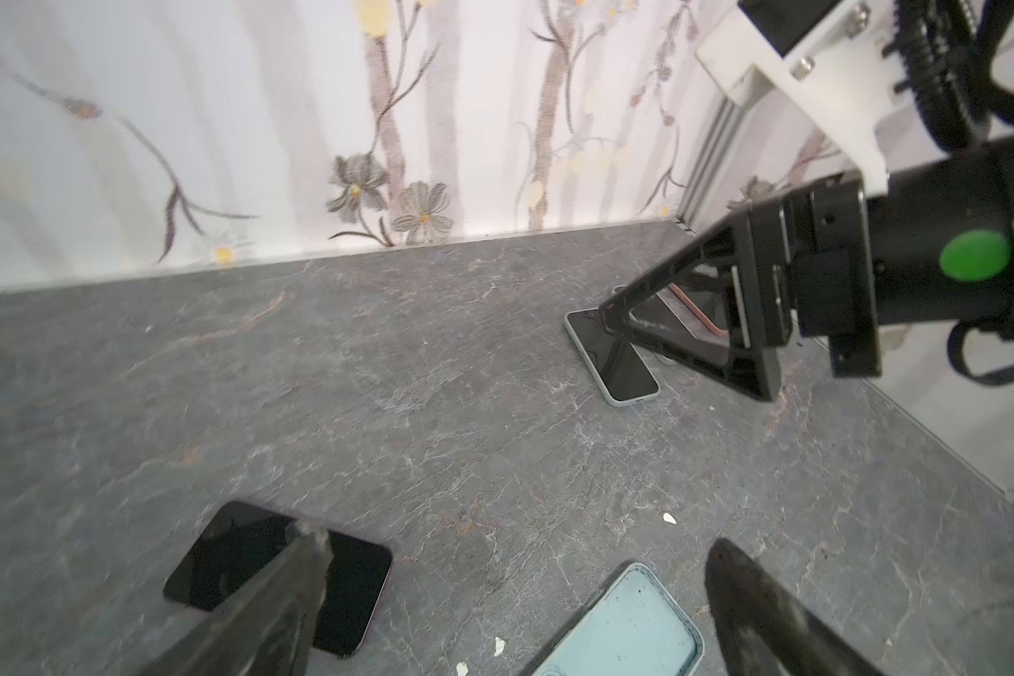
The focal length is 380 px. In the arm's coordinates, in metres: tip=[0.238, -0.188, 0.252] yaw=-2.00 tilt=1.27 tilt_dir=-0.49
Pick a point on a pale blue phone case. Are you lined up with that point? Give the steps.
Pale blue phone case: pixel (636, 638)
Where the gripper would land if it went straight down: below the picture
Gap right in the picture ≈ 0.145 m
Gap up in the picture ≈ 0.027 m
Picture right, in the arm's axes = (cos(yaw), sin(yaw)) = (cos(-2.00), sin(-2.00)) = (-0.416, -0.909)
Picture up, in the arm's axes = (-sin(yaw), cos(yaw)) = (0.909, -0.416)
Move = gap right · picture right + gap up · picture up = 0.145 · (-0.416, -0.909) + 0.027 · (0.909, -0.416) = (-0.036, -0.143) m
Goal = tip + move = (0.238, -0.188) + (-0.036, -0.143) = (0.202, -0.331) m
Length of the move = √((-0.036)² + (-0.143)²) = 0.147 m
Lined up (within 0.02 m)? 0.147 ≥ 0.02, so no
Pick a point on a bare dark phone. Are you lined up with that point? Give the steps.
Bare dark phone: pixel (242, 538)
Where the gripper would land if it went straight down: below the picture
Gap right in the picture ≈ -0.169 m
Gap up in the picture ≈ 0.080 m
Picture right, in the arm's axes = (cos(yaw), sin(yaw)) = (cos(-2.00), sin(-2.00)) = (-0.416, -0.909)
Picture up, in the arm's axes = (-sin(yaw), cos(yaw)) = (0.909, -0.416)
Move = gap right · picture right + gap up · picture up = -0.169 · (-0.416, -0.909) + 0.080 · (0.909, -0.416) = (0.143, 0.120) m
Goal = tip + move = (0.238, -0.188) + (0.143, 0.120) = (0.381, -0.068) m
Length of the move = √(0.143² + 0.120²) = 0.187 m
Lined up (within 0.02 m)? 0.187 ≥ 0.02, so no
